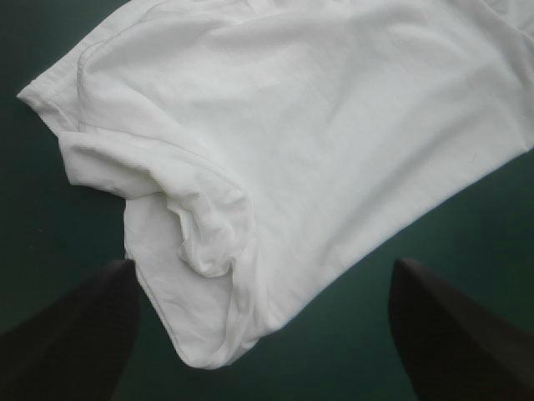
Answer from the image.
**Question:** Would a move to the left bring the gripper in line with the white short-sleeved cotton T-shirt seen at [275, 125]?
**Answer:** No

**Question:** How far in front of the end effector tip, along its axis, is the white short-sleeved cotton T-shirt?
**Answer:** 245 mm

